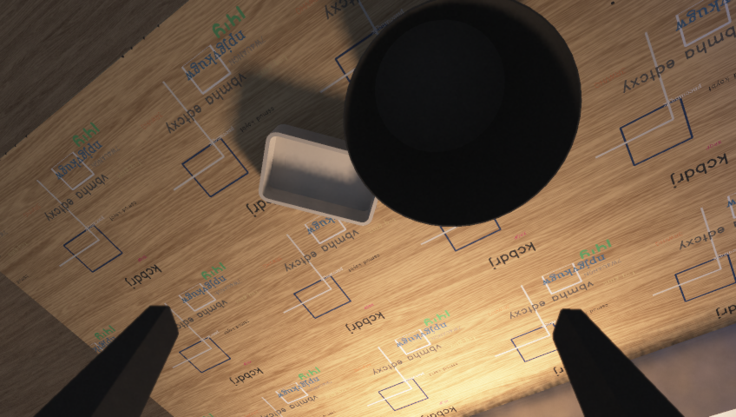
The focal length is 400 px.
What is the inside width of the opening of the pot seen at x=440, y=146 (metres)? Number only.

0.22

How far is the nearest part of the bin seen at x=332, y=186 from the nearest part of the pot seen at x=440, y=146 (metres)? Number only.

0.02

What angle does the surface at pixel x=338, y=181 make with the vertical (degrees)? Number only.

90

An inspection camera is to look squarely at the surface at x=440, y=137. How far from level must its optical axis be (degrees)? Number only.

90

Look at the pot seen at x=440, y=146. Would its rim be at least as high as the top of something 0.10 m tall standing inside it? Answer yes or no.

Yes

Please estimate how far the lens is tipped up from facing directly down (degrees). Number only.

27

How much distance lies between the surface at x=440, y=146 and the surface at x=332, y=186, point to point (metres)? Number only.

0.17

